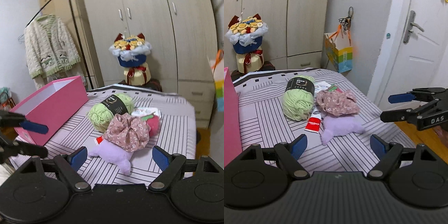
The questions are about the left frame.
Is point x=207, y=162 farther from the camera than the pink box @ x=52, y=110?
No
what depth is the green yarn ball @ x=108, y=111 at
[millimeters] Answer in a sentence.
The distance between the lens and the green yarn ball @ x=108, y=111 is 310 millimeters.
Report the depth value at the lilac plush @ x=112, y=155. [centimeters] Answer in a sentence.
Measured from the camera, the lilac plush @ x=112, y=155 is 23.5 centimeters away.
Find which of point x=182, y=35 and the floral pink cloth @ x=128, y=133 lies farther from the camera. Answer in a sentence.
Looking at point x=182, y=35 and the floral pink cloth @ x=128, y=133, the one further back is point x=182, y=35.
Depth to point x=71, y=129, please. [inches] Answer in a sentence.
In camera coordinates, point x=71, y=129 has a depth of 15.3 inches.
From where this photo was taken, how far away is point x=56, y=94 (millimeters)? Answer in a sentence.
In camera coordinates, point x=56, y=94 has a depth of 383 millimeters.
